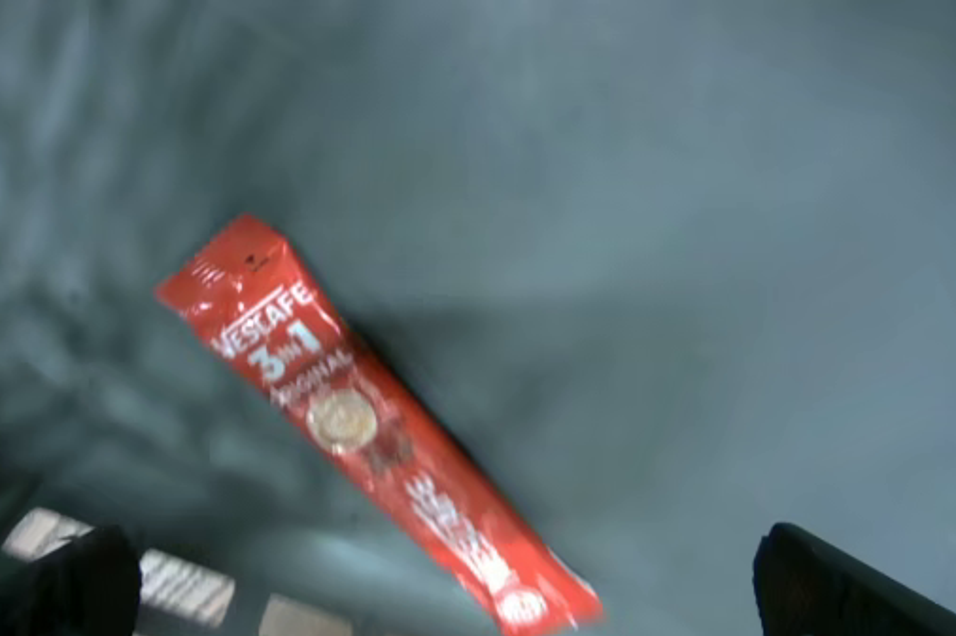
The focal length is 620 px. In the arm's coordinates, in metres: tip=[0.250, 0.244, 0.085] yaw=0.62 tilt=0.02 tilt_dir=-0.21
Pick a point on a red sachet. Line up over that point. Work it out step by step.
Red sachet: at (367, 450)
Spot straight below the gripper: (445, 354)
Error right in the picture ≈ -0.021 m
Error up in the picture ≈ -0.026 m
Picture right, in the arm's axes = (cos(yaw), sin(yaw)) = (cos(0.62), sin(0.62)) = (0.814, 0.581)
Picture up, in the arm's axes = (-sin(yaw), cos(yaw)) = (-0.581, 0.814)
Move = error right × picture right + error up × picture up = -0.021 × (0.814, 0.581) + (-0.026) × (-0.581, 0.814) = (-0.002, -0.033) m
Goal = tip + move = (0.250, 0.244) + (-0.002, -0.033) = (0.248, 0.211) m
Distance to move = √((-0.002)² + (-0.033)²) = 0.033 m
Lined up to begin with (within 0.02 m)? 0.033 ≥ 0.02, so no
